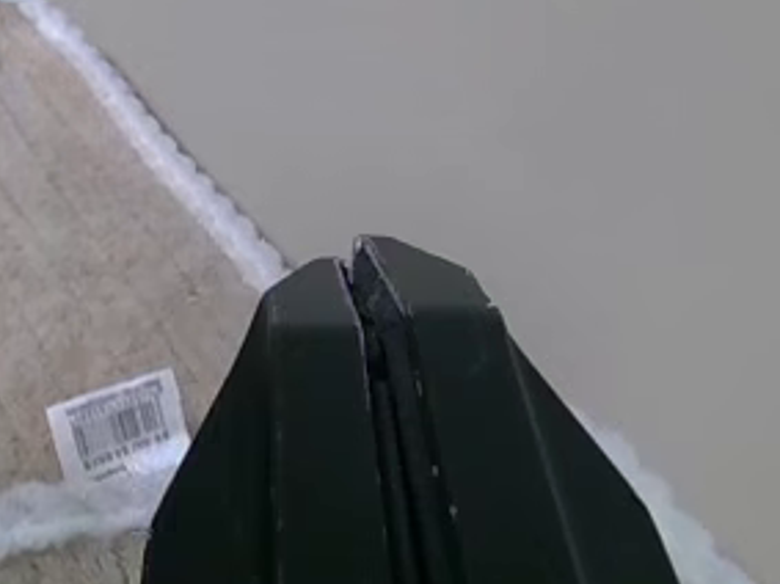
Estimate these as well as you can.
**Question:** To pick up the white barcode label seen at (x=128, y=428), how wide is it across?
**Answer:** 0.025 m.

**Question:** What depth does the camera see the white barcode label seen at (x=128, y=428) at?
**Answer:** 0.205 m.

